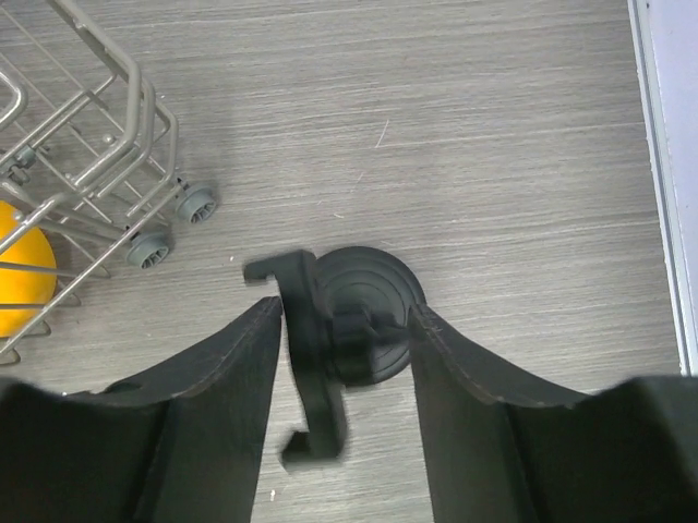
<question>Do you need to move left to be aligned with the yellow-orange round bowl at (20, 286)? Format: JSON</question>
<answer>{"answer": true}</answer>
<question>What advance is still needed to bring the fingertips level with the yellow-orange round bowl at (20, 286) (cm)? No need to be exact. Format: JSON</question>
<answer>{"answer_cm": 7}</answer>
